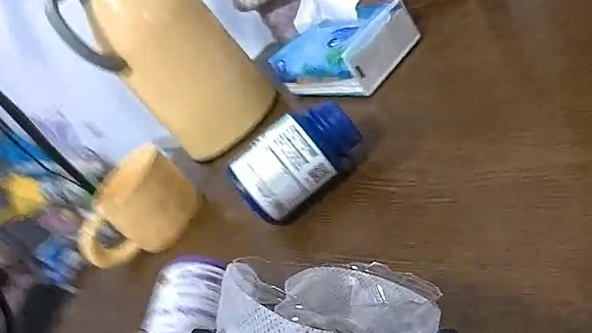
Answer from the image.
[request] With a barrier placed midway between the yellow mug and the blue bottle at x=300, y=153, which side of it in the image, right or left, would the arm reach to grab the blue bottle at x=300, y=153?
A. right B. left
[reply] A. right
[request] If the arm slides the yellow mug to the left in the image, does that move it toward or away from the blue bottle at x=300, y=153?
A. away from B. toward
[reply] A. away from
